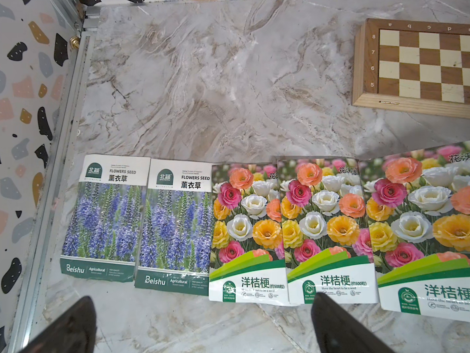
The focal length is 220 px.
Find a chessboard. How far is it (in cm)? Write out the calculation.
Pixel: (443, 69)
Edge pixels: (434, 114), (439, 23)
Size in the image = √((439 − 434)² + (114 − 23)²) = 91 px
Real size ≈ 12.9 cm
Depth = focal length × real size / size in the image = 220 × 12.9 / 91 = 31.2 cm
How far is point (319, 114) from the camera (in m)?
0.329
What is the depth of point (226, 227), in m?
0.296
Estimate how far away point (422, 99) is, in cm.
28.8
